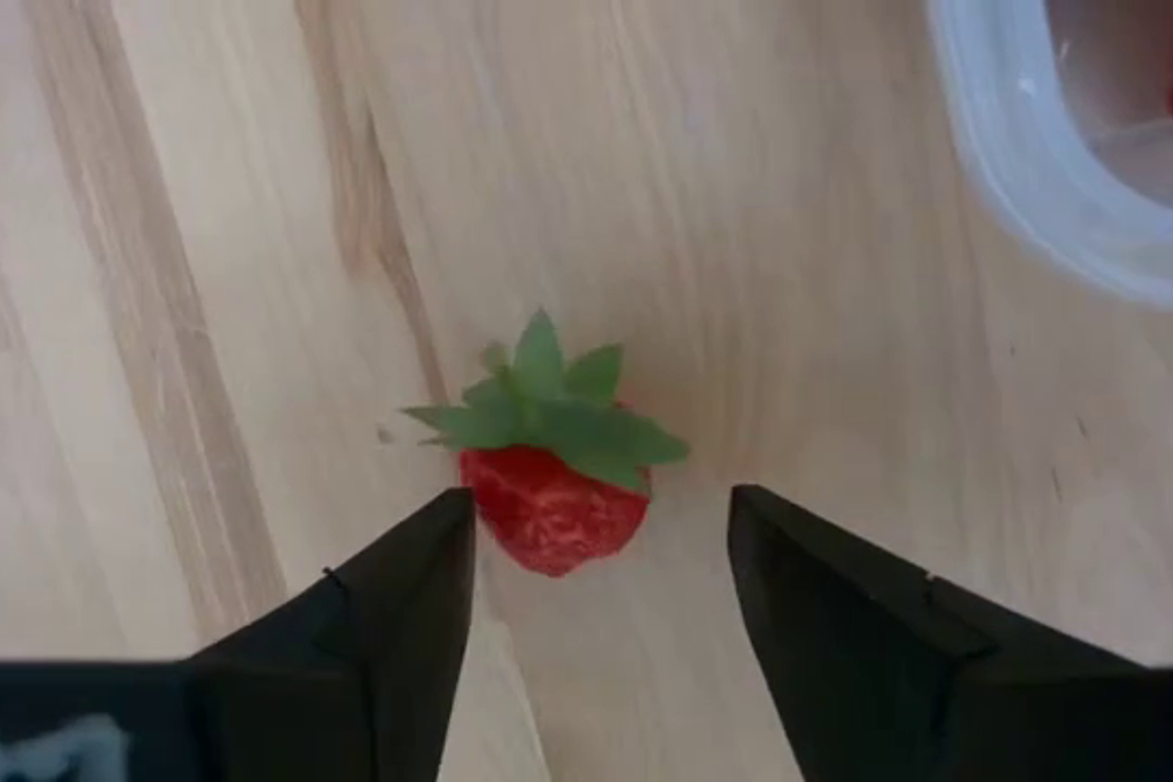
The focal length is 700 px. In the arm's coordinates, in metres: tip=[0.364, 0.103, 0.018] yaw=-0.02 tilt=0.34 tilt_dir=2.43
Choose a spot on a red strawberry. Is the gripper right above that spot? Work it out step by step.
Red strawberry: pixel (557, 498)
Going straight down, the gripper lands at: (600, 513)
Error right in the picture ~ -0.006 m
Error up in the picture ~ 0.003 m
Picture right, in the arm's axes = (cos(yaw), sin(yaw)) = (cos(-0.02), sin(-0.02)) = (1.000, -0.020)
Picture up, in the arm's axes = (-sin(yaw), cos(yaw)) = (0.020, 1.000)
Move = error right * picture right + error up * picture up = -0.006 * (1.000, -0.020) + 0.003 * (0.020, 1.000) = (-0.006, 0.003) m
New position = tip + move = (0.364, 0.103) + (-0.006, 0.003) = (0.358, 0.106) m
Length of the move = sqrt((-0.006)**2 + 0.003**2) = 0.007 m
Lined up (within 0.02 m)? 0.007 < 0.02, so yes
